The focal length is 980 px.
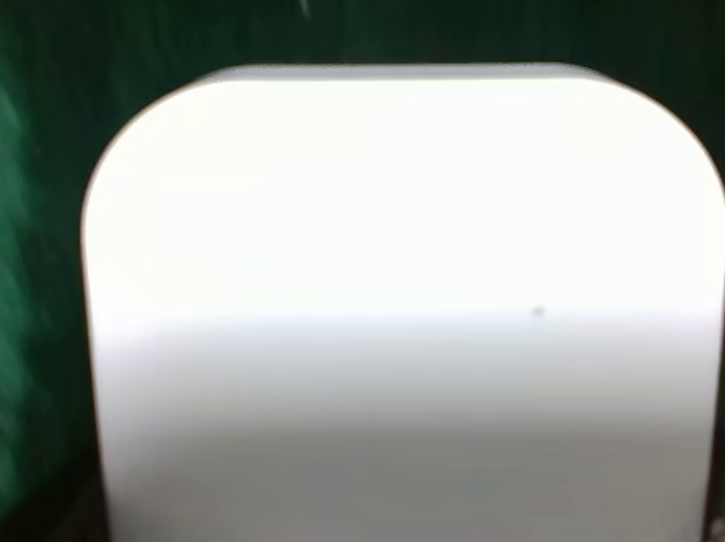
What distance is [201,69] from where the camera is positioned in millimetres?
164

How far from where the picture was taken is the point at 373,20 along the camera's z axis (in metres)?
0.17

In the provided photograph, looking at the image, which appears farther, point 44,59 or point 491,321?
point 44,59

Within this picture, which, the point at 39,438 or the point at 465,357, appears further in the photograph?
the point at 39,438

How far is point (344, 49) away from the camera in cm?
16.6

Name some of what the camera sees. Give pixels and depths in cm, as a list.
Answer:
- case (404,326): 9.4 cm

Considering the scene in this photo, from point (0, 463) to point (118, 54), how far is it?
0.261 ft

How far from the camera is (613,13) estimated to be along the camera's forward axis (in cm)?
16.8

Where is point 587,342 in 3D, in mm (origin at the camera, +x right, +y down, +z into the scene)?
(22, 7, 95)

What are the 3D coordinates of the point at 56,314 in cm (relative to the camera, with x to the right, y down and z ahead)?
(-5.5, 0.8, 17.7)

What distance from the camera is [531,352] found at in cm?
9.5

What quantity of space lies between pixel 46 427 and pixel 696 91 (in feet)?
0.43

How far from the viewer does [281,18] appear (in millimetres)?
163

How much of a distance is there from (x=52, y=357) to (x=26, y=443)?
0.060 feet

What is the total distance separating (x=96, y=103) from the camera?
0.17 meters

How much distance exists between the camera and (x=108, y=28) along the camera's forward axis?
161 millimetres

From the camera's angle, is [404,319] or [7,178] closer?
[404,319]
